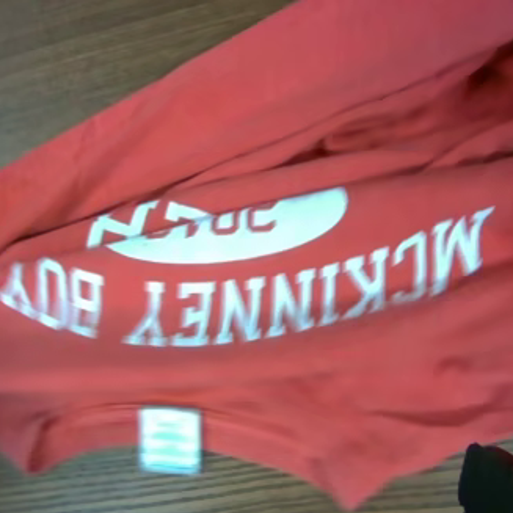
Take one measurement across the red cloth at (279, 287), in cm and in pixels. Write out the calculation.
Real span ≈ 26.9 cm
Opposite edges: (186, 65), (366, 496)
Span in the image = √((366 − 186)² + (496 − 65)²) = 467 px
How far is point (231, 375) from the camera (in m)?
0.297
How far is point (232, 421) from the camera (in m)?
0.295
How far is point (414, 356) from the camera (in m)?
0.280
